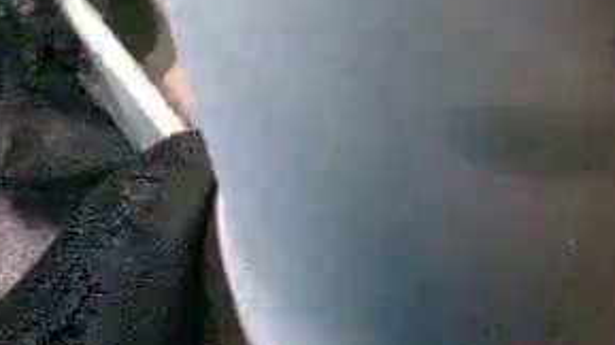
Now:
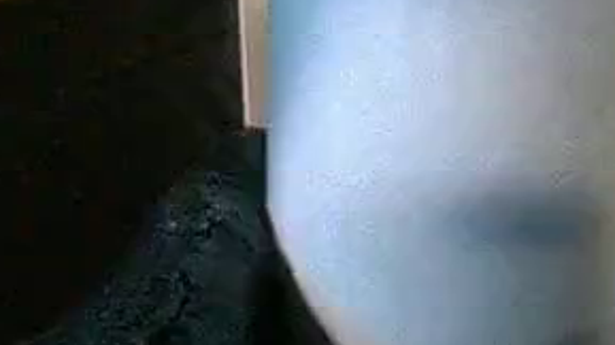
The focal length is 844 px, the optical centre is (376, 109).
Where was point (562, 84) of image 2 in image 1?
moved
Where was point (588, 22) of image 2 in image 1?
moved
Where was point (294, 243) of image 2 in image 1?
moved
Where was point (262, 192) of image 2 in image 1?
on the gripper
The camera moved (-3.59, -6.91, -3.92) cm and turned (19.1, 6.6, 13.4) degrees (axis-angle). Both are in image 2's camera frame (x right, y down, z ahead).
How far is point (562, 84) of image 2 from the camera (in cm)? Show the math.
Same point in image 1: it moved, so can't triangulate
Depth ≈ 6.7 cm
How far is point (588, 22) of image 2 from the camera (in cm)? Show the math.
Same point in image 1: it moved, so can't triangulate
Depth ≈ 6.6 cm
